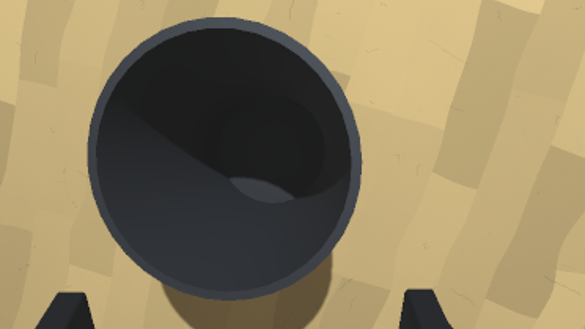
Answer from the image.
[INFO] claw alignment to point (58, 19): 10.6 centimetres left; 3.5 centimetres up.
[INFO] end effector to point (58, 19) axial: 18.7 centimetres.
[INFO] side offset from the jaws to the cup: 2.0 centimetres left.
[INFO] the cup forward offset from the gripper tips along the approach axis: 14.6 centimetres.
